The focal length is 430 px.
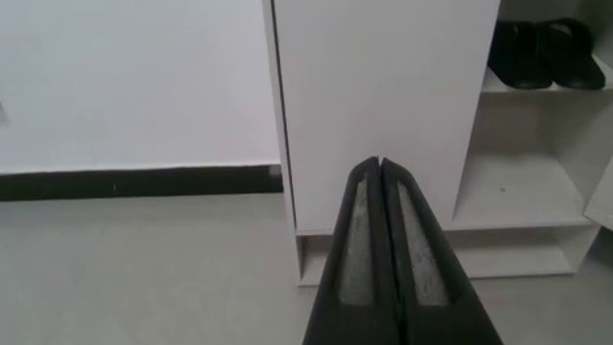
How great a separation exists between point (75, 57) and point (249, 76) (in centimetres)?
27.7

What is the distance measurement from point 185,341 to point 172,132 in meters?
0.373

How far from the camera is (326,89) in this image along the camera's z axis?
19.37 inches

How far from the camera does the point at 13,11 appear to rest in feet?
2.326

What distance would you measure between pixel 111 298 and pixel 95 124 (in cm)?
31.1

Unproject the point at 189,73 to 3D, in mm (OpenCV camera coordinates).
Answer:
(-195, -166, 761)

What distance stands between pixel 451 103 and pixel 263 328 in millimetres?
443

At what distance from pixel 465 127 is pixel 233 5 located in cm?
40.3

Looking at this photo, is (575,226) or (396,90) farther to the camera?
(575,226)

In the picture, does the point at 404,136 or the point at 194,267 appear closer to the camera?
the point at 404,136

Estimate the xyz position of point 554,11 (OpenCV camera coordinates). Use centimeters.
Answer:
(40.3, -26.3, 68.3)

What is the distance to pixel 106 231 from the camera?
2.796 feet

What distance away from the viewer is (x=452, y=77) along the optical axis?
1.602 ft

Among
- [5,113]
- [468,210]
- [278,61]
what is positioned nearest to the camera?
[278,61]

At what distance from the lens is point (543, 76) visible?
558 mm

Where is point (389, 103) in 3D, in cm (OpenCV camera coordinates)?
(9.7, -8.0, 50.6)

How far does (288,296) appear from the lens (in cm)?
72.0

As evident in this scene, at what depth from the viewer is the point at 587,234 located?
0.650 metres

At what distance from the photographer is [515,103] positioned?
30.37 inches

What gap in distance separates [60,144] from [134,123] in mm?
153

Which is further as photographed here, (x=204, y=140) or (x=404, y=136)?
(x=204, y=140)

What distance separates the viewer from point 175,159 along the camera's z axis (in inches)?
34.06

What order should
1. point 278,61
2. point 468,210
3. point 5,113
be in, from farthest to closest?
point 5,113 > point 468,210 > point 278,61
